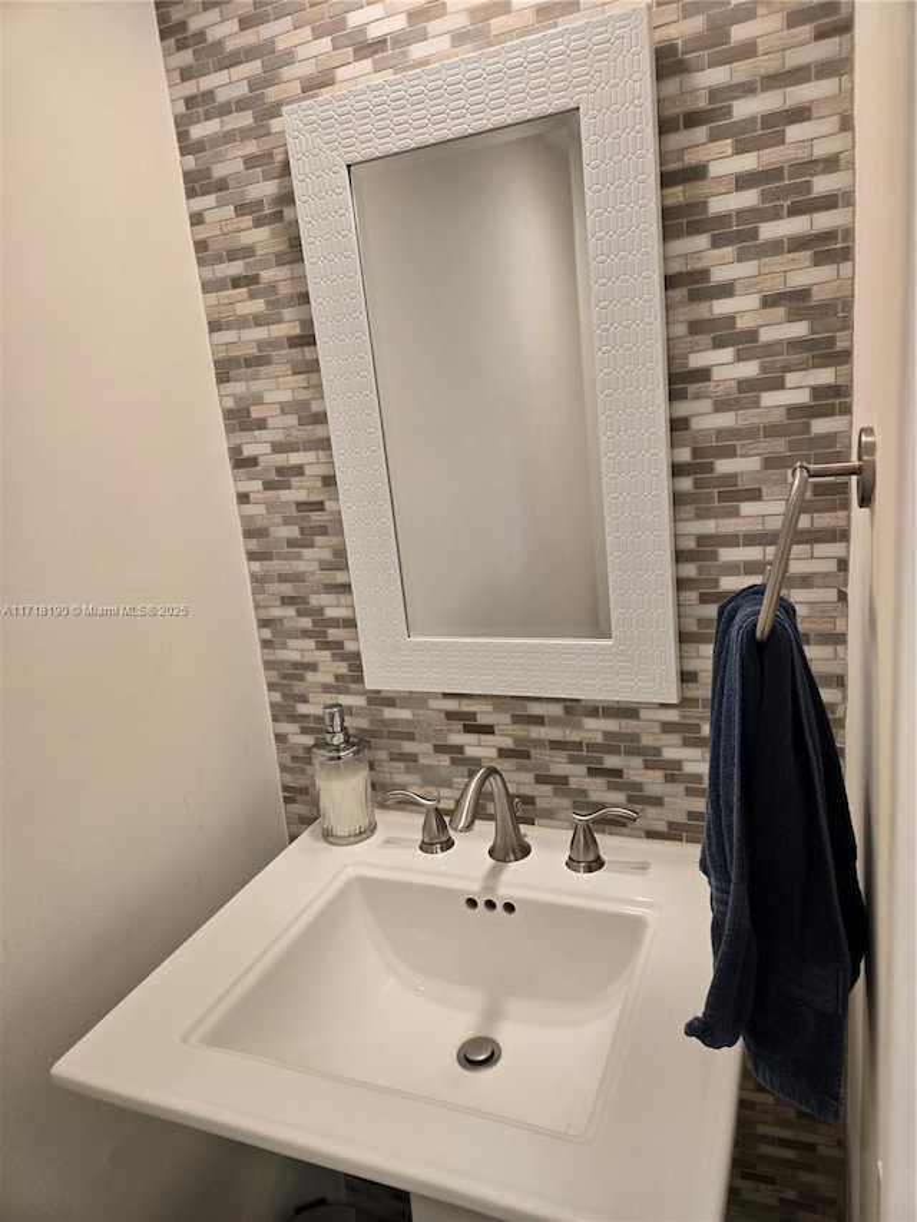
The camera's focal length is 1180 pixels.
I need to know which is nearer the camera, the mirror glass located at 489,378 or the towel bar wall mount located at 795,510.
the towel bar wall mount
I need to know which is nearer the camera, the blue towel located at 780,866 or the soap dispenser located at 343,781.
the blue towel
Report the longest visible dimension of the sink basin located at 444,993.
40.2 cm
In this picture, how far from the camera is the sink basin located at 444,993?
126.2 cm
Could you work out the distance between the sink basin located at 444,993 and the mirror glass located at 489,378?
65.1 cm
